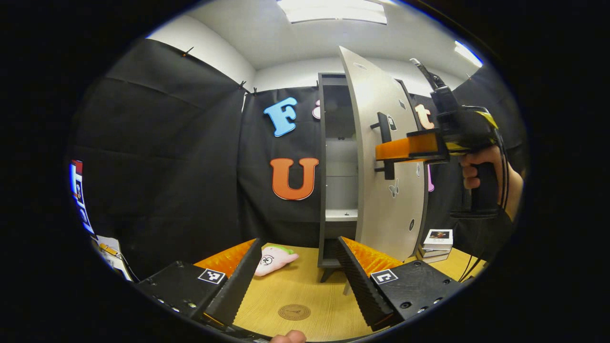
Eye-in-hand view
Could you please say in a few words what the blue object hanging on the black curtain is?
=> A letter F
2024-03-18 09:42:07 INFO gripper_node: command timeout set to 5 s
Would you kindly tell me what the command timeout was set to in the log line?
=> The command timeout was set to 5 s.
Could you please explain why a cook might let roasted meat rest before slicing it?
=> Resting helps the meat keep more of its juices when it is sliced.
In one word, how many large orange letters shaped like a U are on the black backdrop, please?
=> One
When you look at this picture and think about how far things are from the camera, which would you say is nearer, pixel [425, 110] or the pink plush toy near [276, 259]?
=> The pink plush toy near [276, 259]
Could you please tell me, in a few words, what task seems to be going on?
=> Opening a cabinet door
